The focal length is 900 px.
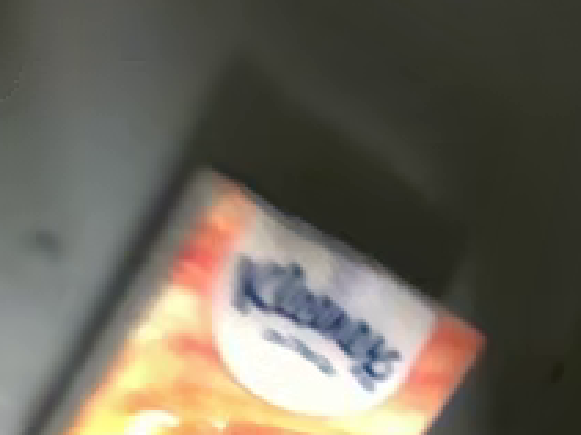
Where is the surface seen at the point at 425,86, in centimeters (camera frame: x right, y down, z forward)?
(2.3, -2.3, 16.7)

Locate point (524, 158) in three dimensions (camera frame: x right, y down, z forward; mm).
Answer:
(41, -10, 172)

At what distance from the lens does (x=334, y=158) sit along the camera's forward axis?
16.5 centimetres

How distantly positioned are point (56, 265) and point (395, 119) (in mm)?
66

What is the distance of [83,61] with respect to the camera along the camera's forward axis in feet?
0.502

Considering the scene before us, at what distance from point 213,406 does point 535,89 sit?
0.081m

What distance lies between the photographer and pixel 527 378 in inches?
7.05

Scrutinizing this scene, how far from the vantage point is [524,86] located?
0.170 metres

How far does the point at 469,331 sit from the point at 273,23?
0.205 feet

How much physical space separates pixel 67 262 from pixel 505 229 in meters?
0.080

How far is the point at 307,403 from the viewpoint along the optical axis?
148 mm

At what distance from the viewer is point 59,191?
0.155 m

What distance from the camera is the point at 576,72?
17.2cm

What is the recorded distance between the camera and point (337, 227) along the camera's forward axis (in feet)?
0.548

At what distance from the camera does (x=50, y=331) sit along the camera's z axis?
0.159m

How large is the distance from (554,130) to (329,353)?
2.37 inches

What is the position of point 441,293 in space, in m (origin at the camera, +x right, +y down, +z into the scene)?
(0.027, 0.014, 0.173)
